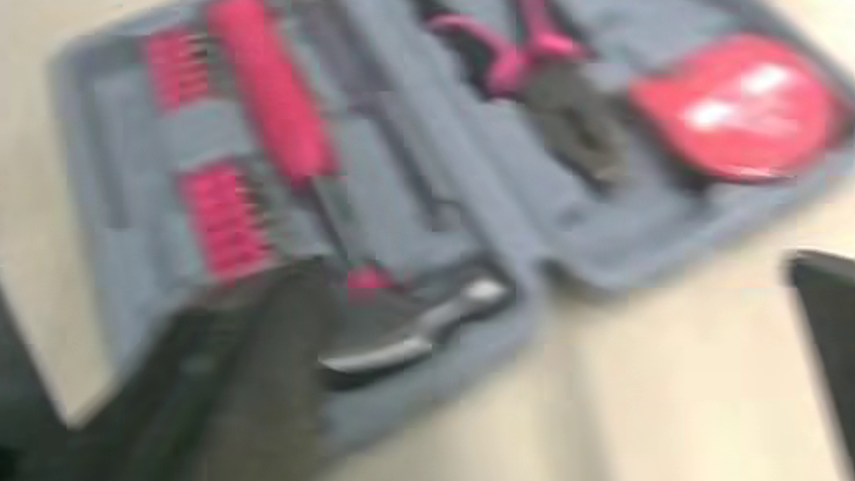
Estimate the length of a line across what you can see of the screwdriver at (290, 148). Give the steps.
True size ≈ 2.1 cm
Endpoints: (271, 158), (327, 132)
Apparent size = √((327 − 271)² + (158 − 132)²) = 62 px
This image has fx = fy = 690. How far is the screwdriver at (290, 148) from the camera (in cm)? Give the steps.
Depth = focal length × true size ÷ apparent size = 690 × 2.1 ÷ 62 = 23.4 cm
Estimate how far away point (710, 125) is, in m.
0.242
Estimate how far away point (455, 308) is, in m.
0.212
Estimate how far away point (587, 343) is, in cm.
22.4
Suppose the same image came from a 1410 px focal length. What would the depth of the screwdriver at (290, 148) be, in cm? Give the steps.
Depth = focal length × true size ÷ apparent size = 1410 × 2.1 ÷ 62 = 47.8 cm
